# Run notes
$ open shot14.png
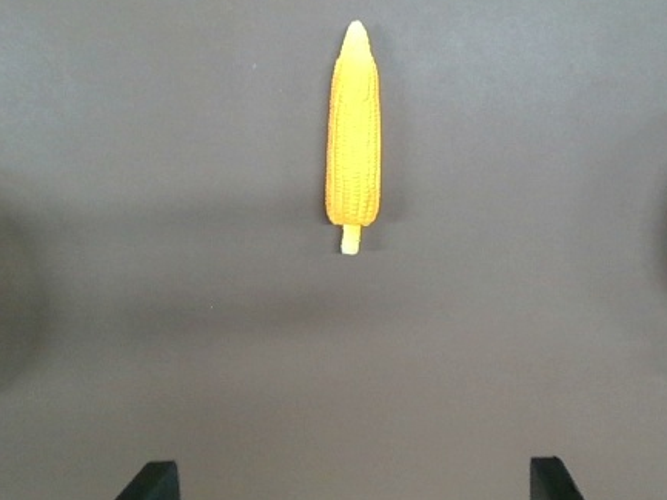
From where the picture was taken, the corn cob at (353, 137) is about 52.2 cm away.
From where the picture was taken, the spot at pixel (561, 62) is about 52.8 cm away.
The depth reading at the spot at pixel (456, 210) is 57.0 cm.
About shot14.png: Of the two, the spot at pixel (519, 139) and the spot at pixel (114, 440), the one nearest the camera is the spot at pixel (519, 139).
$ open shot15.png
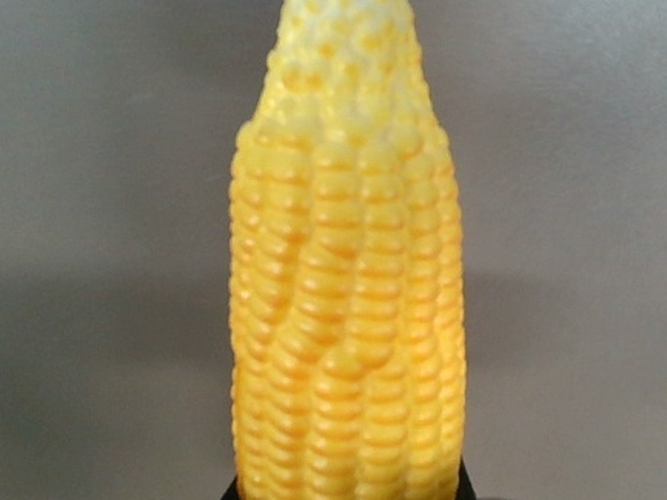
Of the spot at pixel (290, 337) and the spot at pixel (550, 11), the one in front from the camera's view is the spot at pixel (290, 337).
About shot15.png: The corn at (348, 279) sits 9.9 cm from the camera.
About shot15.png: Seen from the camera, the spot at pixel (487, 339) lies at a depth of 19.1 cm.
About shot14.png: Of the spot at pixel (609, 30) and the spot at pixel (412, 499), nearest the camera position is the spot at pixel (609, 30).
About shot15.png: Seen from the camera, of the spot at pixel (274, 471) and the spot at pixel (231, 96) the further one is the spot at pixel (231, 96).
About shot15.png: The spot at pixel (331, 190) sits 9.6 cm from the camera.
